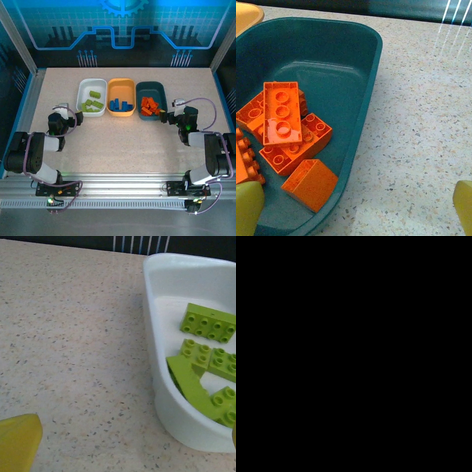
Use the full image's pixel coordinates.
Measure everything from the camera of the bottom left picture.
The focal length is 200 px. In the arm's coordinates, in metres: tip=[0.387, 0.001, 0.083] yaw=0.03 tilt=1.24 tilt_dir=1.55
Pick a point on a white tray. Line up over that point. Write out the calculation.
White tray: at (173, 410)
Going straight down, the gripper lands at: (122, 466)
Gap right in the picture ≈ 0.027 m
Gap up in the picture ≈ 0.019 m
Picture right, in the arm's axes = (cos(yaw), sin(yaw)) = (cos(0.03), sin(0.03)) = (1.000, 0.030)
Picture up, in the arm's axes = (-sin(yaw), cos(yaw)) = (-0.030, 1.000)
Move = gap right · picture right + gap up · picture up = 0.027 · (1.000, 0.030) + 0.019 · (-0.030, 1.000) = (0.026, 0.020) m
Goal = tip + move = (0.387, 0.001) + (0.026, 0.020) = (0.413, 0.021) m
Distance to move = √(0.026² + 0.020²) = 0.033 m
Lined up already (within 0.02 m)? 0.033 ≥ 0.02, so no
